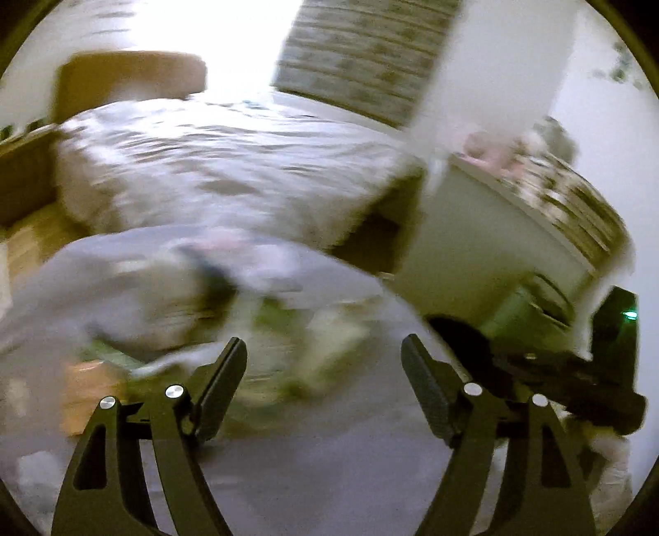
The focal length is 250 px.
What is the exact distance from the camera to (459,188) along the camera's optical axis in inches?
21.41

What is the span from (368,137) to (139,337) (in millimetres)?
1558

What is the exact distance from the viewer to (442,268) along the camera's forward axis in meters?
0.667

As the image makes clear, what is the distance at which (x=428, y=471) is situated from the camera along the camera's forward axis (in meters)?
0.156

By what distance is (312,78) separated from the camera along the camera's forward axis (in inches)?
59.60

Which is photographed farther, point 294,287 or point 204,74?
point 204,74

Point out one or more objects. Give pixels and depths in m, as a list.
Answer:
- grey table (329, 473): 0.146 m

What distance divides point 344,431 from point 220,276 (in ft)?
0.558

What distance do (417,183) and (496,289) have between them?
1.176 m

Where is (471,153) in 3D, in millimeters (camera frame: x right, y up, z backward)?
(936, 769, -1272)

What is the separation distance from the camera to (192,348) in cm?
17.3

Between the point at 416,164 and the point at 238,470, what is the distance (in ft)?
5.701

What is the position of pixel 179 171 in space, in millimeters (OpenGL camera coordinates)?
(-455, 326, -655)

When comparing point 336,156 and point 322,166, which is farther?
point 336,156

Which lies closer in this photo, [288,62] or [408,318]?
[408,318]

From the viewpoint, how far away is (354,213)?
3.004 ft

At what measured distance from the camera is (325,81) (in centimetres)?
150.0

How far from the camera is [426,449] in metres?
0.172
